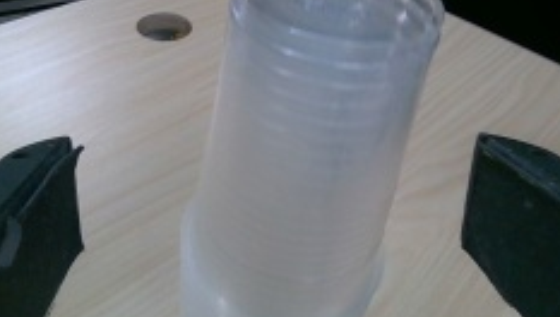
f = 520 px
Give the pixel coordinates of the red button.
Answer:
Red button not visible
